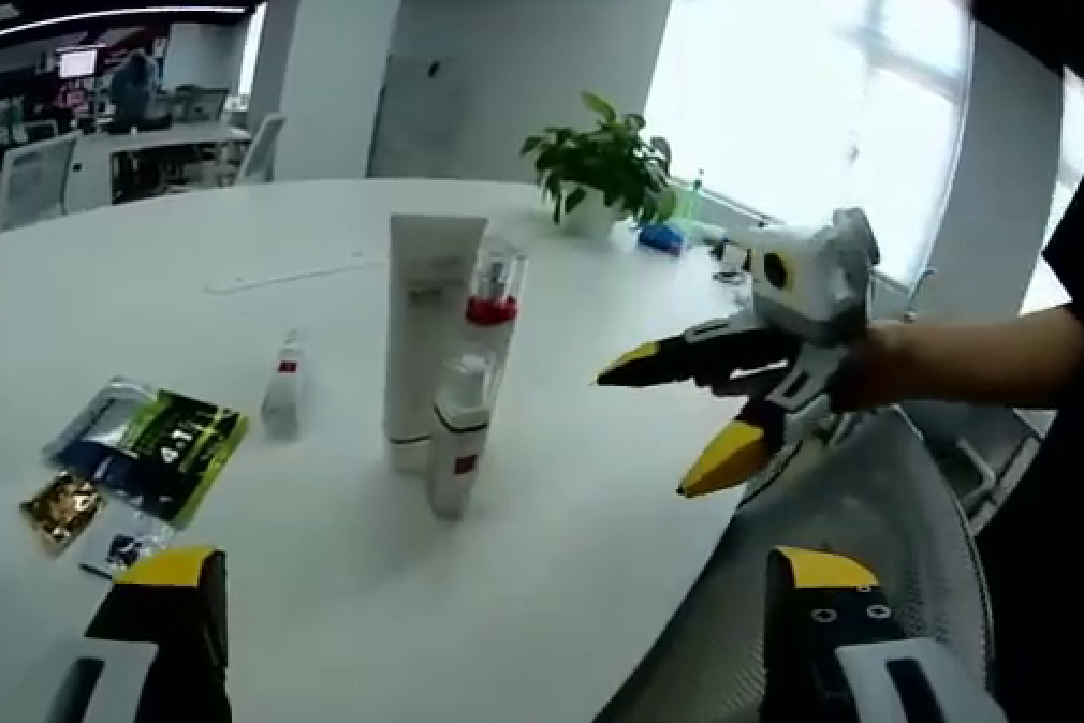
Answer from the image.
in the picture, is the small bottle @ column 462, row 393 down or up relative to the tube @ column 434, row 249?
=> Down
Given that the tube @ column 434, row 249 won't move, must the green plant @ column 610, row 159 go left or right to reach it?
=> Left
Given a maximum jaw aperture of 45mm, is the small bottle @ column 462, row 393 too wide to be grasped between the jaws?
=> Nope
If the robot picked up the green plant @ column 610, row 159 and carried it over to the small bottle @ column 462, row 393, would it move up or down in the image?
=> Down
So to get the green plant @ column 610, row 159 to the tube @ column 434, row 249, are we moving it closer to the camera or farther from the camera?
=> Closer
